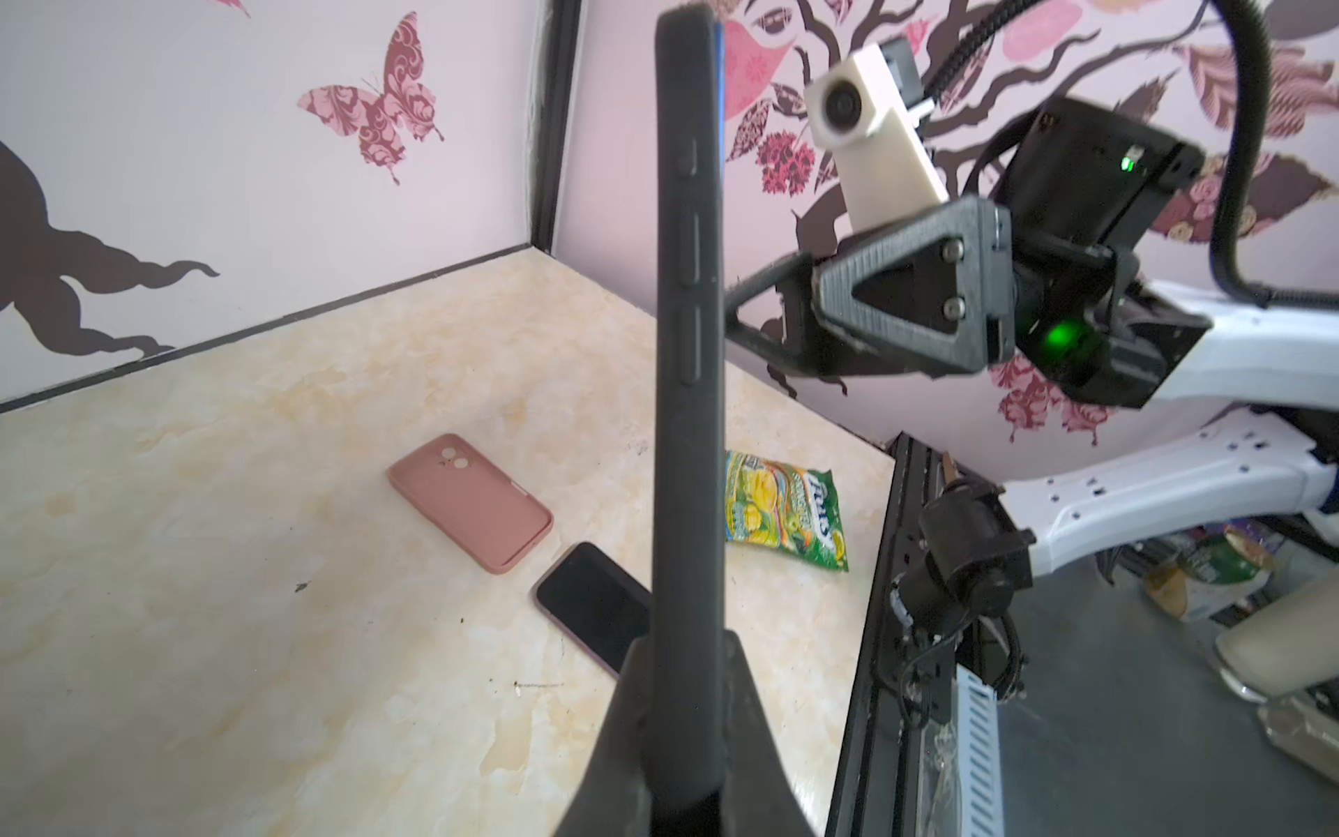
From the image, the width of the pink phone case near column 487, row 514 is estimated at 0.08 metres.
